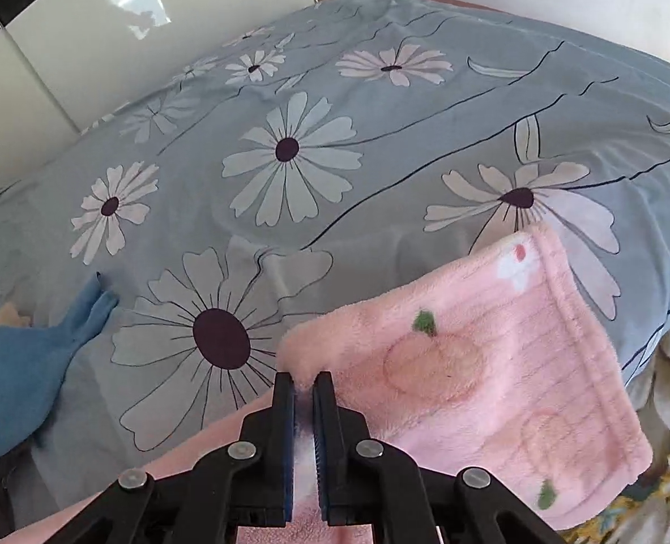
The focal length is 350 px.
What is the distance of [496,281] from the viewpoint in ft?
0.531

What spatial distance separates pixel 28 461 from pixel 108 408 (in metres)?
0.149

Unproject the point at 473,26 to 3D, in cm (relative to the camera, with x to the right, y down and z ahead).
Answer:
(23.9, -40.4, 43.6)

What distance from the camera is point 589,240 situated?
0.577 feet

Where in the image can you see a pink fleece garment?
(486, 357)

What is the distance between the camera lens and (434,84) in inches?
14.97

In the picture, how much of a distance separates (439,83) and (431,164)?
16.4cm

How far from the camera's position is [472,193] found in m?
0.269

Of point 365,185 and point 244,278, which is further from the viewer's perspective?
point 365,185

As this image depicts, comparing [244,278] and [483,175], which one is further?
[483,175]

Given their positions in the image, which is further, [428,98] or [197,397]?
[428,98]

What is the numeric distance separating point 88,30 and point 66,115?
0.328m

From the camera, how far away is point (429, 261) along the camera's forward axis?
0.199 m

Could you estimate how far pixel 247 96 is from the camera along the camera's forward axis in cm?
48.0

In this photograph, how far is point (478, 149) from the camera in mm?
300

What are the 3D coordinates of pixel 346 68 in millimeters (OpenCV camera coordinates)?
(25, -306, 460)

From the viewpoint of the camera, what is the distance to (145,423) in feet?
0.617

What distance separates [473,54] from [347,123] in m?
0.234
